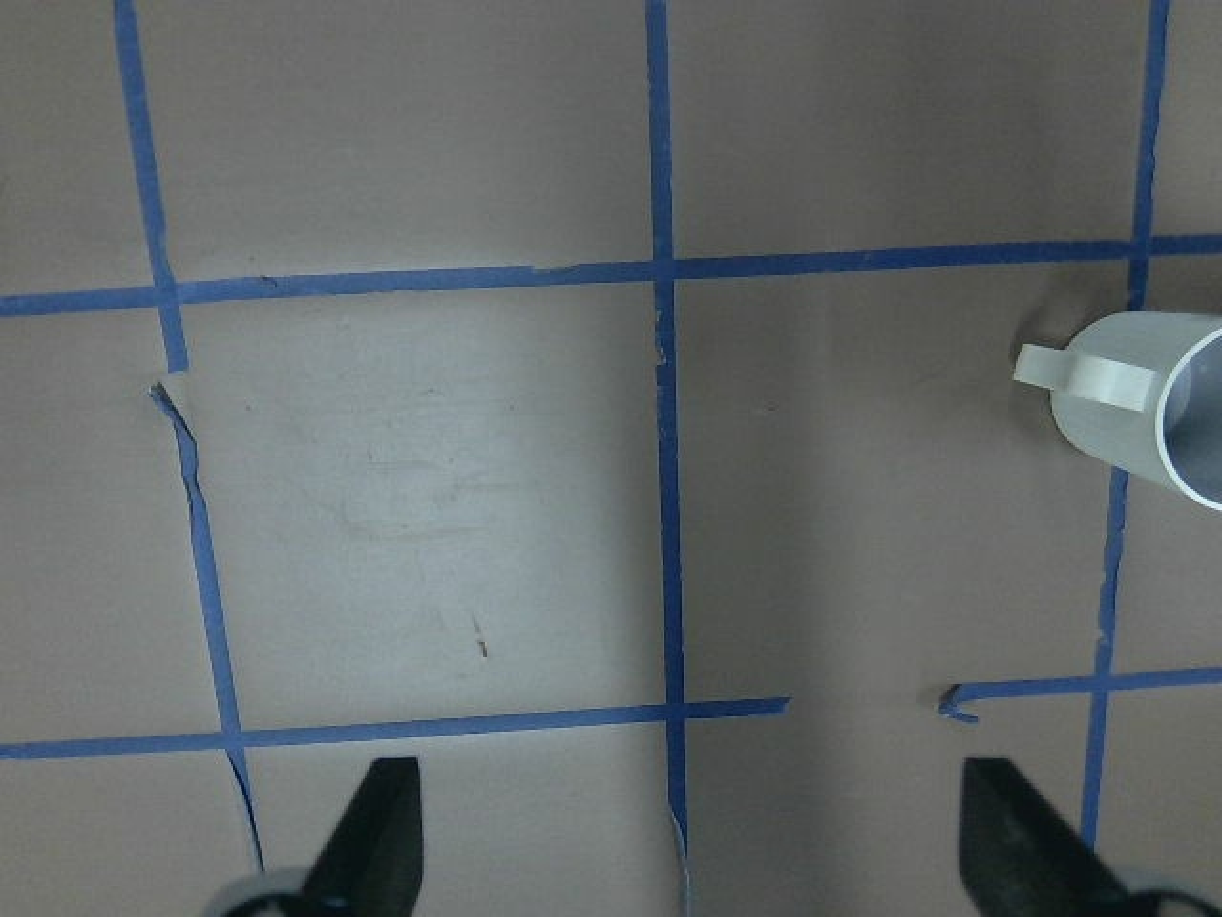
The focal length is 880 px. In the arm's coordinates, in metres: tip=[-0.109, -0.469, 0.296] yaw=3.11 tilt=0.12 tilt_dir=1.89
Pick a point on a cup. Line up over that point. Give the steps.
Cup: pixel (1135, 383)
Spot straight below the gripper: (615, 447)
Offset right in the image ≈ 0.217 m
Offset up in the image ≈ 0.041 m
Image right, in the arm's axes = (cos(yaw), sin(yaw)) = (cos(3.11), sin(3.11)) = (-1.000, 0.032)
Image up, in the arm's axes = (-sin(yaw), cos(yaw)) = (-0.032, -1.000)
Move = offset right × image right + offset up × image up = 0.217 × (-1.000, 0.032) + 0.041 × (-0.032, -1.000) = (-0.218, -0.034) m
Target = tip + move = (-0.109, -0.469) + (-0.218, -0.034) = (-0.327, -0.503) m
Length of the move = √((-0.218)² + (-0.034)²) = 0.221 m
Lined up before the move (within 0.02 m)? 0.221 ≥ 0.02, so no
